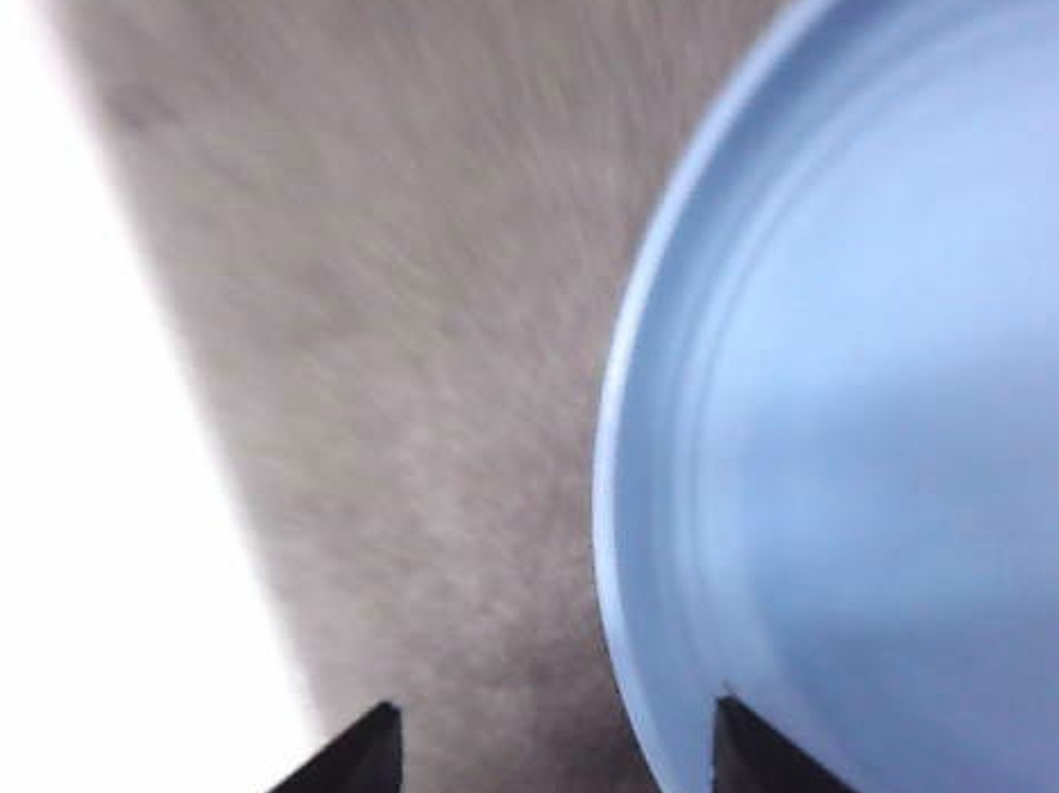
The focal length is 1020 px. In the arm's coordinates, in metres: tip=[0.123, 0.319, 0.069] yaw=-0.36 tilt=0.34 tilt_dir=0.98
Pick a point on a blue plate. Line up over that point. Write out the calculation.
Blue plate: at (928, 483)
Where the gripper would land: (534, 647)
Gap right in the image ≈ 0.066 m
Gap up in the image ≈ 0.029 m
Image right, in the arm's axes = (cos(yaw), sin(yaw)) = (cos(-0.36), sin(-0.36)) = (0.936, -0.352)
Image up, in the arm's axes = (-sin(yaw), cos(yaw)) = (0.352, 0.936)
Move = gap right × image right + gap up × image up = 0.066 × (0.936, -0.352) + 0.029 × (0.352, 0.936) = (0.072, 0.004) m
Goal = tip + move = (0.123, 0.319) + (0.072, 0.004) = (0.195, 0.323) m
Distance to move = √(0.072² + 0.004²) = 0.072 m
Lined up before the move (within 0.02 m)? 0.072 ≥ 0.02, so no
